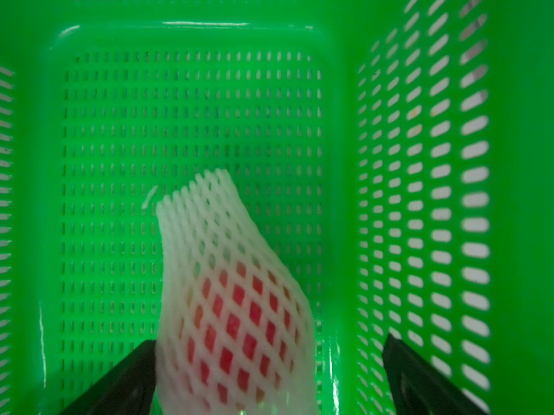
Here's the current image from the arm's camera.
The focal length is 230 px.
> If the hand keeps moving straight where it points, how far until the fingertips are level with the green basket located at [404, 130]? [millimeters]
~46 millimeters
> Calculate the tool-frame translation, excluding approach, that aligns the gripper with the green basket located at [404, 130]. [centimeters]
right by 5.8 centimeters, then up by 7.4 centimeters
